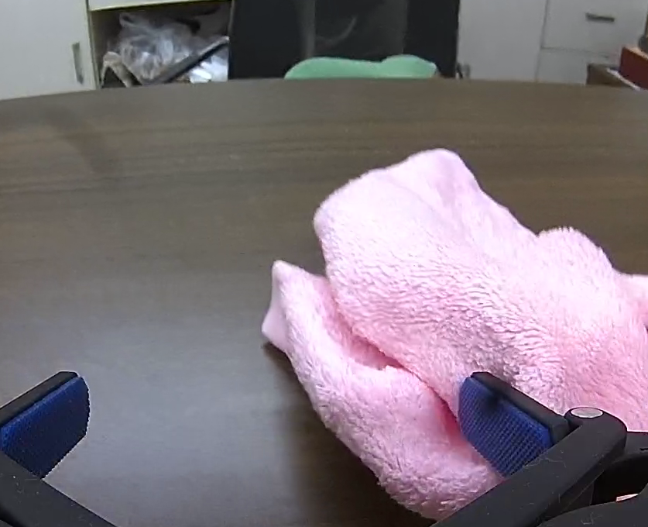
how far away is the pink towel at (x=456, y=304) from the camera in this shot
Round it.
17 centimetres from the camera.
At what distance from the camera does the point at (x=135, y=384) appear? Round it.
20 centimetres or so.
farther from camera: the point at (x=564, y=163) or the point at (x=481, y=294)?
The point at (x=564, y=163) is further.
